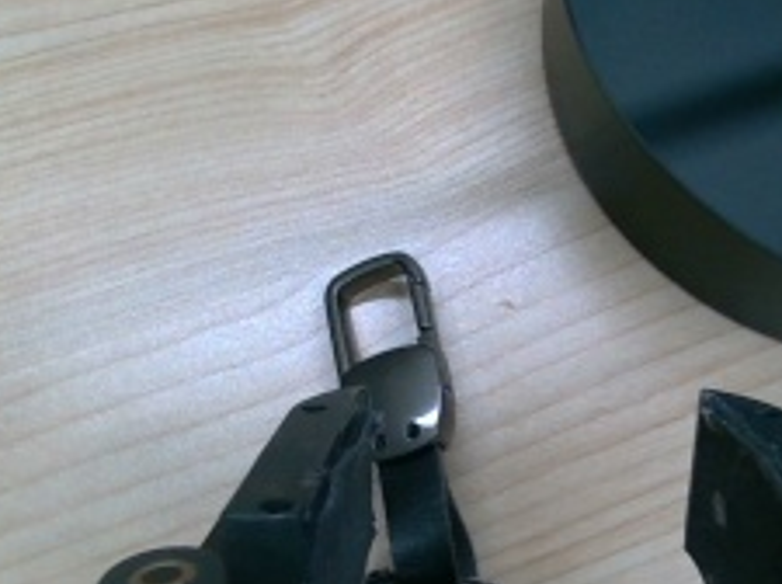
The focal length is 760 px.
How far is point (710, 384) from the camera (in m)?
0.153
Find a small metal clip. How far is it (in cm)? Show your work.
Pixel: (404, 373)
Edge pixels: (337, 369), (439, 344)
Apparent size = sqrt((439 - 337)**2 + (369 - 344)**2) = 105 px
True size ~ 2.1 cm
Depth = focal length * true size / apparent size = 760 * 2.1 / 105 = 15.2 cm
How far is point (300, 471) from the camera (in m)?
0.079
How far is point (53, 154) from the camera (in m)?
0.165
